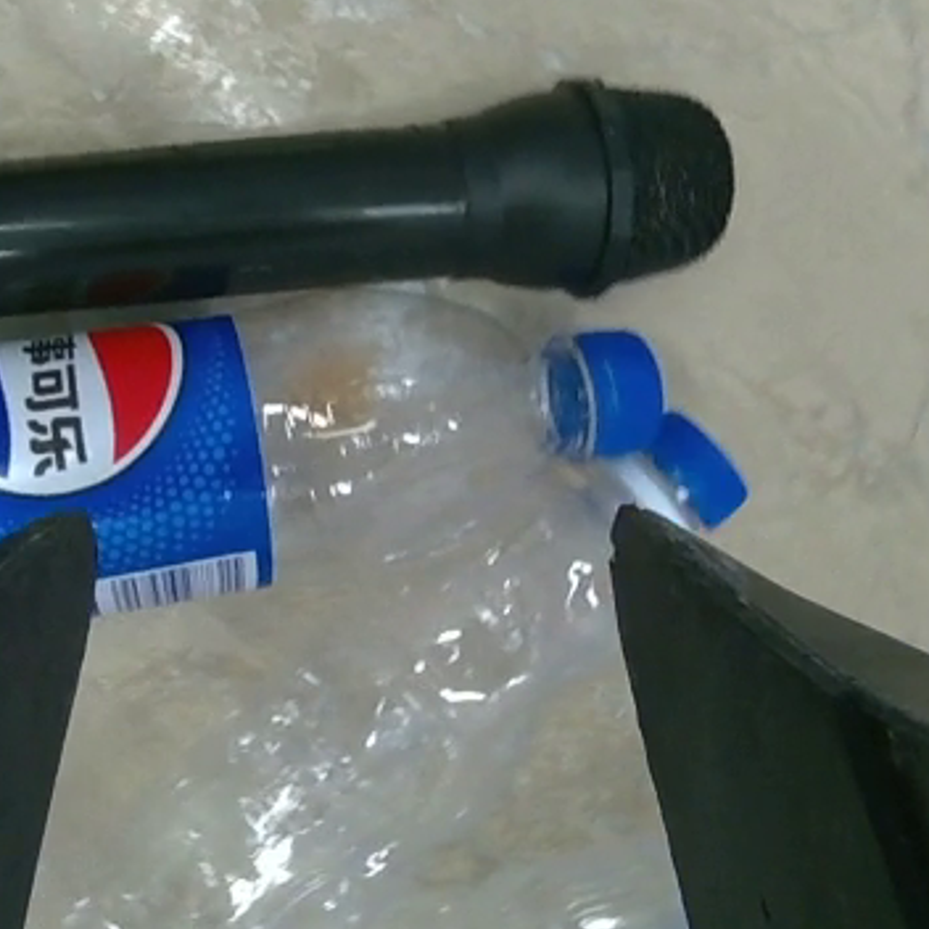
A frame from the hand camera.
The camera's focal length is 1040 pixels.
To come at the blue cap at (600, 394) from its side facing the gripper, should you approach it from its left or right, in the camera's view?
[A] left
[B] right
A

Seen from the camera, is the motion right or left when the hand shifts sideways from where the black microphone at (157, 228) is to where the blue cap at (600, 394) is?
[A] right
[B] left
A

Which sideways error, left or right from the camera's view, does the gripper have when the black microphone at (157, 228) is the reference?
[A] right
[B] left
A

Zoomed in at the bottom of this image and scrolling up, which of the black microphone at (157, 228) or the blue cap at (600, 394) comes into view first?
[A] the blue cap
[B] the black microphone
A

